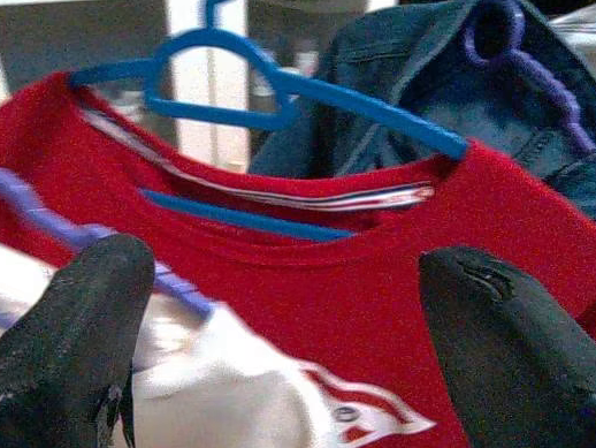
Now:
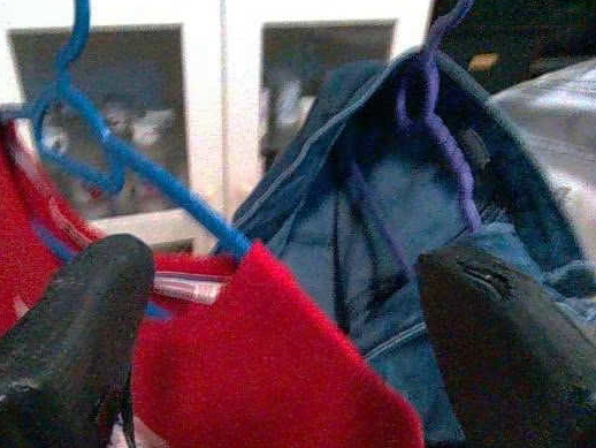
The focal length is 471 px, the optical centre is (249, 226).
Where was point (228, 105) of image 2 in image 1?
[214, 79]
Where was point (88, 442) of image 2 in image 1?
on the gripper
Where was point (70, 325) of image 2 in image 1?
on the gripper
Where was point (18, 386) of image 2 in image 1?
on the gripper
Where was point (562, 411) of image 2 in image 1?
on the gripper
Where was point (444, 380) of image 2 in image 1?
on the gripper
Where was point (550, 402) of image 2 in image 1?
on the gripper
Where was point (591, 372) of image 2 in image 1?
on the gripper
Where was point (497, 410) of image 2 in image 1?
on the gripper
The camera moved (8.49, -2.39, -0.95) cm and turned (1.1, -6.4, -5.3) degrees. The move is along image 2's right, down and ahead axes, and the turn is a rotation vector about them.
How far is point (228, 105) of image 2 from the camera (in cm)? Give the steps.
Match in image 1: (214, 79)
Lens distortion: small
Without the rotation = (214, 79) rotated by (-1.1, 6.4, 5.3) degrees = (280, 89)
Shift in x = 280 − 228 = 52 px
Pixels from centre = 280 − 249 = 31 px
Depth = (focal length × move right − pixels from centre × move ahead) / shift = (471 × 8.49 − 31 × (-0.95)) / 52 = (3998.79 − (-29.45)) / 52 = 4028.24 / 52 = 77.5 cm
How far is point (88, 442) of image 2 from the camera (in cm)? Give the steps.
Match in image 1: it moves with the camera, so can't triangulate
Depth ≈ 6.8 cm
